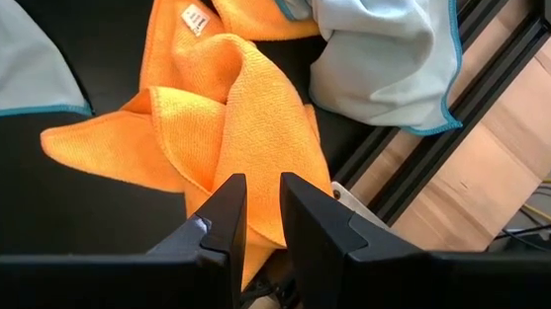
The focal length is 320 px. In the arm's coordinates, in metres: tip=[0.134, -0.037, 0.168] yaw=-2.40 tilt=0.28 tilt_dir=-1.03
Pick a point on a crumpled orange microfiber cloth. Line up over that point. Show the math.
Crumpled orange microfiber cloth: at (222, 121)
Where the gripper would land: (245, 147)
Error right in the picture ≈ -0.017 m
Error up in the picture ≈ 0.018 m
Picture right, in the arm's axes = (cos(yaw), sin(yaw)) = (cos(-2.40), sin(-2.40)) = (-0.737, -0.675)
Picture up, in the arm's axes = (-sin(yaw), cos(yaw)) = (0.675, -0.737)
Move = error right × picture right + error up × picture up = -0.017 × (-0.737, -0.675) + 0.018 × (0.675, -0.737) = (0.025, -0.002) m
New position = tip + move = (0.134, -0.037) + (0.025, -0.002) = (0.159, -0.039) m
Length of the move = √(0.025² + (-0.002)²) = 0.025 m
Lined up to begin with (within 0.02 m)? 0.025 ≥ 0.02, so no
